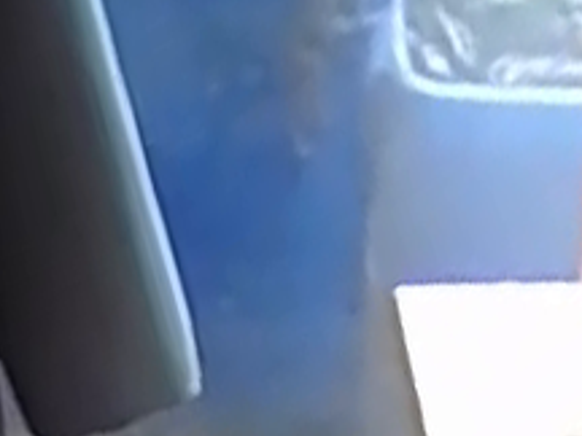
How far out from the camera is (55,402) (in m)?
0.707

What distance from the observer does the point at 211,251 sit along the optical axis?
3.572 feet

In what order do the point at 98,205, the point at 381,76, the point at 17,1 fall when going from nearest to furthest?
the point at 17,1
the point at 98,205
the point at 381,76

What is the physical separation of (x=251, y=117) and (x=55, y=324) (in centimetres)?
32.6

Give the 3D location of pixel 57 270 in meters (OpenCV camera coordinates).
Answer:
(-0.080, 0.018, 0.636)

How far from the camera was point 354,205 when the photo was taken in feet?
3.778

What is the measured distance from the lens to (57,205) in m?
0.617

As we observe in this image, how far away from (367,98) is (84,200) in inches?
19.93

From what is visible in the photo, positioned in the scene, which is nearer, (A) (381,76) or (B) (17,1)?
(B) (17,1)

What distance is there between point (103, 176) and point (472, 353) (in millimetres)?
136

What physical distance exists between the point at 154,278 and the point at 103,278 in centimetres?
1.9

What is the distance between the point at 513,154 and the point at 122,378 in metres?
0.584

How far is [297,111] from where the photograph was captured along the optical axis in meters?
1.064

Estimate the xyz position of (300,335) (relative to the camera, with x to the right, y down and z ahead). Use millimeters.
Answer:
(6, 76, 1196)

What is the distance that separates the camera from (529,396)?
597 millimetres

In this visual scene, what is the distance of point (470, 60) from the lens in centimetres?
122.3

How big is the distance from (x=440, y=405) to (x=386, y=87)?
1.850 ft

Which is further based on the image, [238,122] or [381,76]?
[381,76]

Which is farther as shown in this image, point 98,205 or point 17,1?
point 98,205

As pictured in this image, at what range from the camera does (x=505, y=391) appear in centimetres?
59.5

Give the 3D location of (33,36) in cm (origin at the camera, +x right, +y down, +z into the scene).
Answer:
(-8.0, -5.7, 57.6)

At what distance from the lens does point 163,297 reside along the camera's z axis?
2.226ft

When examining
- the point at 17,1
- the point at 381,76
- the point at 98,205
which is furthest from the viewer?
the point at 381,76
